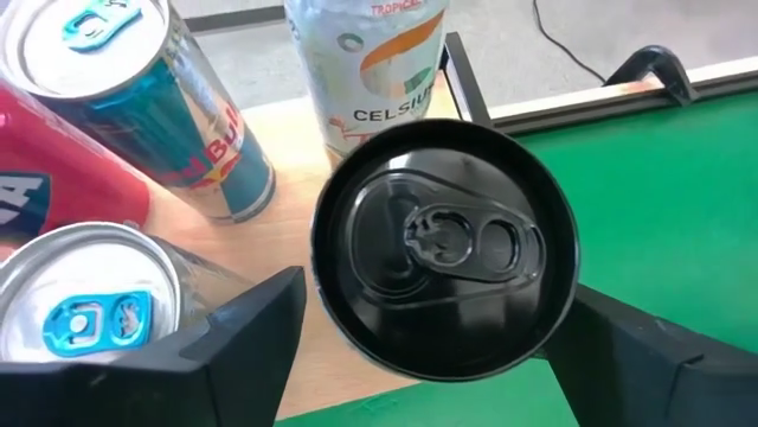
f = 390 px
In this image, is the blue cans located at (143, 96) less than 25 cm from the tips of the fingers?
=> Yep.
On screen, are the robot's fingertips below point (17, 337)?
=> Nope.
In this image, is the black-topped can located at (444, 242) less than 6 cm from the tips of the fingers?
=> Yep.
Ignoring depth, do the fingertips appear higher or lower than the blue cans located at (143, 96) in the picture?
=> Lower.
